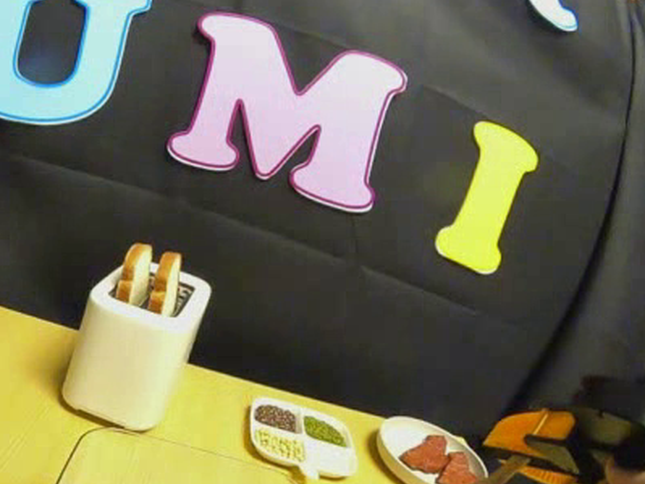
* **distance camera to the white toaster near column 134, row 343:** 0.510 meters
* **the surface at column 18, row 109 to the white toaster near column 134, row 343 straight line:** 0.503 meters
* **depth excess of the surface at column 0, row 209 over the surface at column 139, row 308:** 0.196 meters
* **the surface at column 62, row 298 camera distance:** 0.768 meters
